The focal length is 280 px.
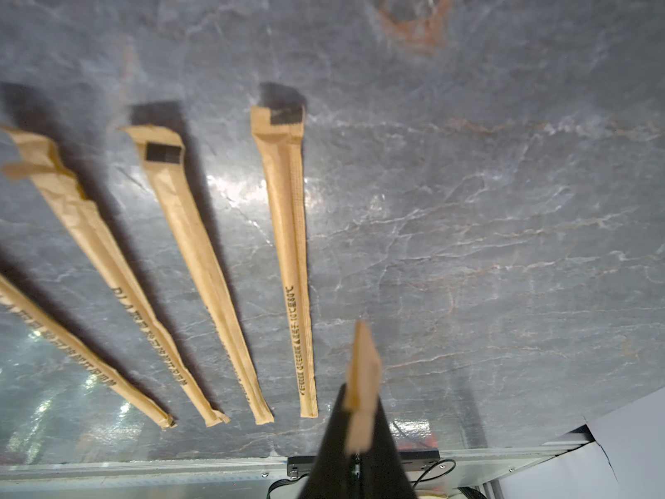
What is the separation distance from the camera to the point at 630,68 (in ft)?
0.23

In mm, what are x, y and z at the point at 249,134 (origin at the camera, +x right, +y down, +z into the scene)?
(-24, -31, 84)

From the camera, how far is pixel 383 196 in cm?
9.7

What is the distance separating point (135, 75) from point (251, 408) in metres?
0.20

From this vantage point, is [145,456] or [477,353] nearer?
[477,353]

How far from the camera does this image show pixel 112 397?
20.9cm

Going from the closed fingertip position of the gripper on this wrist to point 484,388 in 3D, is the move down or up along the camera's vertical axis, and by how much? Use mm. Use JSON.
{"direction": "down", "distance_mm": 56}

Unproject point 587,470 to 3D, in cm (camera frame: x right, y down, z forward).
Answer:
(36.8, 29.6, 38.1)

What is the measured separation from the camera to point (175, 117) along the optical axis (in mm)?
81

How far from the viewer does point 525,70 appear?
7.0 cm

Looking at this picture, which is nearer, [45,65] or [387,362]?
[45,65]

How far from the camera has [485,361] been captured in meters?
0.19

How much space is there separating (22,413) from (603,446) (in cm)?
62.3

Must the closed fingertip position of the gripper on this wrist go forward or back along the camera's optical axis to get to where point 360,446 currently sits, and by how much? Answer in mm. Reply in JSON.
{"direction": "back", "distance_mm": 26}

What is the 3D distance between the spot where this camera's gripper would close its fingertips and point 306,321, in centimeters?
5.7

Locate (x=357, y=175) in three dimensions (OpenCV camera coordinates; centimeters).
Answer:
(0.9, -2.3, 9.2)

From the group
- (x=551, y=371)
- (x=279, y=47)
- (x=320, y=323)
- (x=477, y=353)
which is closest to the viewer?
(x=279, y=47)

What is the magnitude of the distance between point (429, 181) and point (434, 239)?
1.04 inches

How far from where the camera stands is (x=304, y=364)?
175 mm

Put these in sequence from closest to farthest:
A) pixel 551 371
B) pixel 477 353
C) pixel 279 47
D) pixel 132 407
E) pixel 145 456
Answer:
pixel 279 47, pixel 477 353, pixel 551 371, pixel 132 407, pixel 145 456

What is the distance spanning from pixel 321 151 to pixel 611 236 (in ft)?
0.41

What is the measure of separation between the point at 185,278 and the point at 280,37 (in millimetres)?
97

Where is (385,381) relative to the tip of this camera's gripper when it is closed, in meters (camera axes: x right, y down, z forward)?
(0.031, 0.040, 0.107)

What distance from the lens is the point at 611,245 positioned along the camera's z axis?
11.3 centimetres

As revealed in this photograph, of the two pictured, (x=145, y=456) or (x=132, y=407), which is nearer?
(x=132, y=407)

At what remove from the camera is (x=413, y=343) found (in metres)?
0.17

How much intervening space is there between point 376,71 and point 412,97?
0.040 ft
